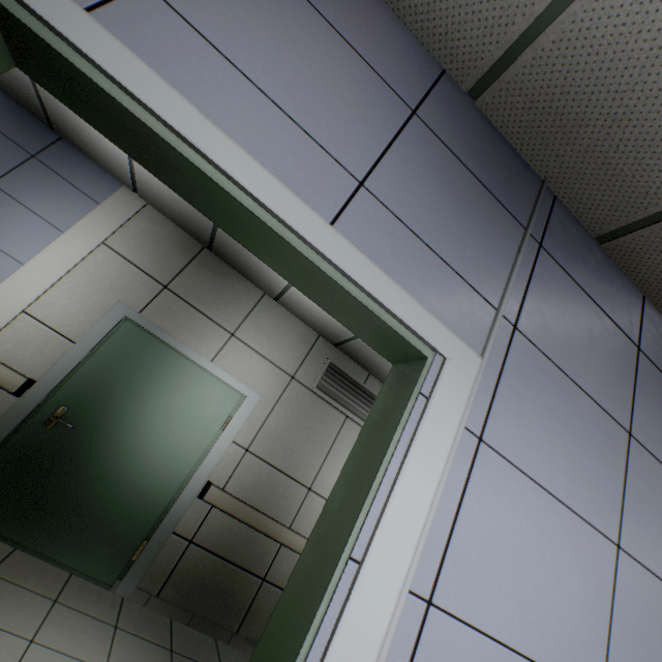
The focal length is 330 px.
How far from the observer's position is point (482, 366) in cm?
116

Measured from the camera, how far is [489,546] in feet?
3.39

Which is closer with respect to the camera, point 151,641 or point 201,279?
point 151,641

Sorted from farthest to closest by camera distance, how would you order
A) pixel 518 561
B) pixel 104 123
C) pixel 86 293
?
1. pixel 86 293
2. pixel 518 561
3. pixel 104 123

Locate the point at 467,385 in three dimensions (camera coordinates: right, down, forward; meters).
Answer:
(0.46, 0.18, 1.12)

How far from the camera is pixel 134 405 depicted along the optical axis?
11.2 ft

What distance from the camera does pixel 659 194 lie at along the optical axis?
1468 mm

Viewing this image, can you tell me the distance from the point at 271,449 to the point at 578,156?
3.74m

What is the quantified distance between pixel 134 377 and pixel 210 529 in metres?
1.78

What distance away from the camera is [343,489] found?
3.32 feet

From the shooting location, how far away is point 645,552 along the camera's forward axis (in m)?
1.37

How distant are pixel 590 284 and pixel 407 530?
151 centimetres

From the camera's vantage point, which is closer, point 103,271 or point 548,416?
point 548,416

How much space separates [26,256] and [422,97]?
12.9ft

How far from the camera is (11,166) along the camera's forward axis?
3404 mm

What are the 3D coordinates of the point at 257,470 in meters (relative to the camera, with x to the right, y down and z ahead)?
(-0.85, 1.60, 3.80)

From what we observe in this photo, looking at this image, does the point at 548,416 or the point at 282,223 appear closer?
the point at 282,223

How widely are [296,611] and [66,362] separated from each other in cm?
348

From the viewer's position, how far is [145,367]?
3525mm

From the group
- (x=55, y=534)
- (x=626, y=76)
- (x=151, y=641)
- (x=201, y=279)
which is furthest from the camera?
(x=201, y=279)

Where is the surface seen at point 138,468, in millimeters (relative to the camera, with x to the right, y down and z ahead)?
(-1929, 1371, 3311)

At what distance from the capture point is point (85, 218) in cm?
357

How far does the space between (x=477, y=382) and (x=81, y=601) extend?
3.56m
